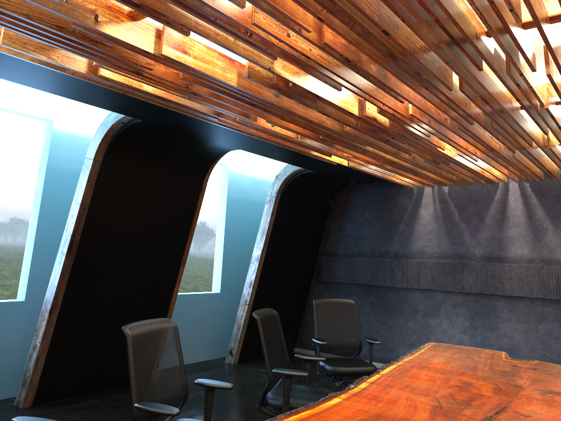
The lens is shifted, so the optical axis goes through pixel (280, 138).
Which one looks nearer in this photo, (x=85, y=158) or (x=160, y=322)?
(x=160, y=322)

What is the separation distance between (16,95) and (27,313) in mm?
2623

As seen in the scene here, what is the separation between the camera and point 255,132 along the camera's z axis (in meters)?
5.00

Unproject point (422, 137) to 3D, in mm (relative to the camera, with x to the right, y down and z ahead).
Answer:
(1412, -11, 4772)

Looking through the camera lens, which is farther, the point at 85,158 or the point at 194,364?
the point at 194,364

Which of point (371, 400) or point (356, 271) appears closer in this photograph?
point (371, 400)

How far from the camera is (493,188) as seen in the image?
7406mm

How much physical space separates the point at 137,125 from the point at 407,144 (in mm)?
2911

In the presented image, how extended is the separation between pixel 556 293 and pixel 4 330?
704 centimetres

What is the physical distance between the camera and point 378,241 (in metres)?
8.37

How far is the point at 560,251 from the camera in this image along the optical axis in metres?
6.70

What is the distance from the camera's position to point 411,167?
6.47 meters

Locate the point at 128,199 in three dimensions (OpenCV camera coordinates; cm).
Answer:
(-181, 73, 571)

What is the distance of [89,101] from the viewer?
4.51 metres

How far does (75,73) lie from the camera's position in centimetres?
353

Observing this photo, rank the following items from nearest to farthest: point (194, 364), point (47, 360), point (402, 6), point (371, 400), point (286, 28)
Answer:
1. point (402, 6)
2. point (286, 28)
3. point (371, 400)
4. point (47, 360)
5. point (194, 364)

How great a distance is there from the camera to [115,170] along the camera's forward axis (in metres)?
5.53

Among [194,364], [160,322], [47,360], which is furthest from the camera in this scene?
[194,364]

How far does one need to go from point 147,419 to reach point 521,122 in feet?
12.2

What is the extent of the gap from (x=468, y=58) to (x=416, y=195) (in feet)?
18.2

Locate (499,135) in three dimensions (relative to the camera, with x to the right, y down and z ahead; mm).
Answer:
(2173, -32, 4757)

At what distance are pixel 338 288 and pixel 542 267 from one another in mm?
3346

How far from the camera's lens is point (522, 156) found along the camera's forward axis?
5.83 meters
